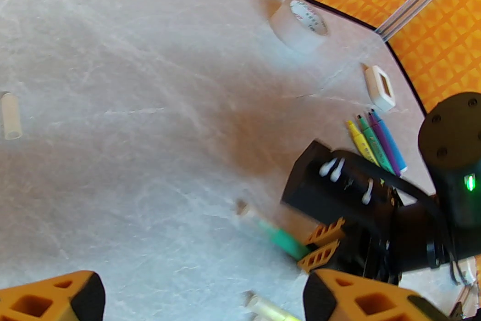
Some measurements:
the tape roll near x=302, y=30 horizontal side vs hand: Right
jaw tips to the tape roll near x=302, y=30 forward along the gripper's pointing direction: 14.2 inches
